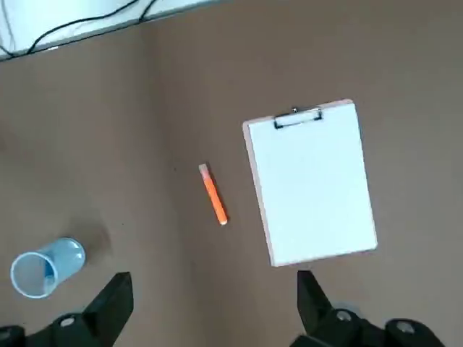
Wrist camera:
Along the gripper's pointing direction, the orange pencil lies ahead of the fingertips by four hundred twenty-three millimetres.
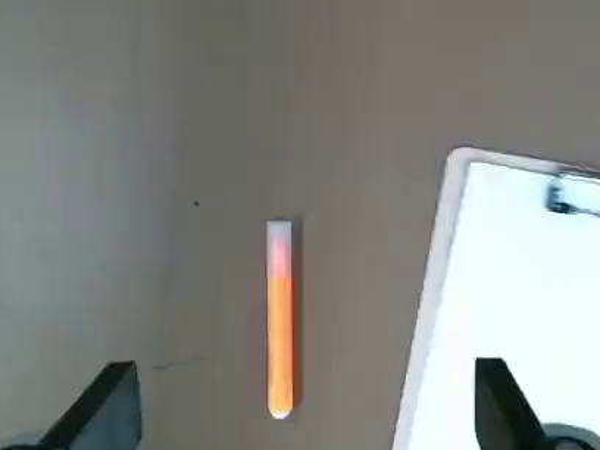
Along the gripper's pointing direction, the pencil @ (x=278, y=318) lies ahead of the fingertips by two hundred thirteen millimetres.
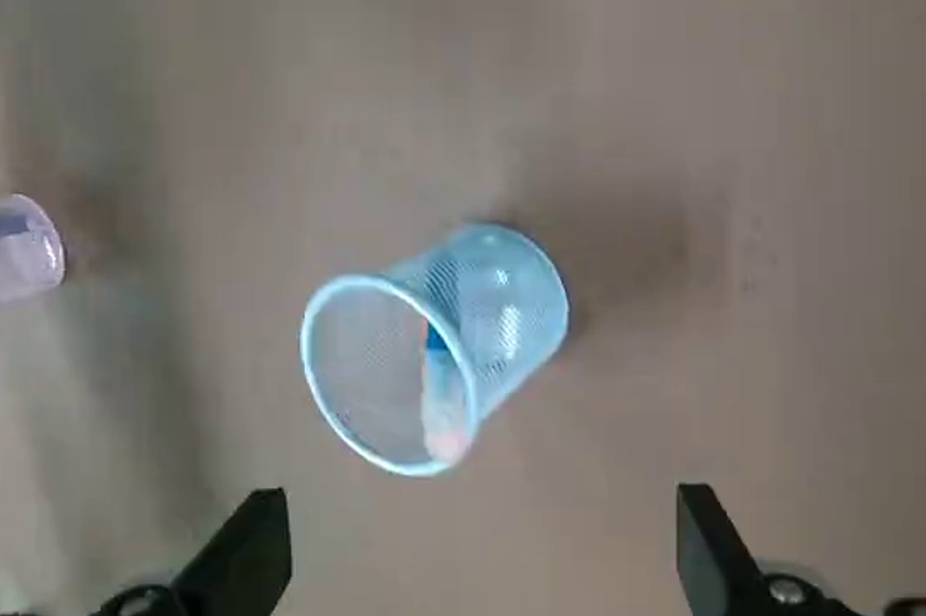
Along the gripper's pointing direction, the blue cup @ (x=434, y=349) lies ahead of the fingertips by one hundred nine millimetres.
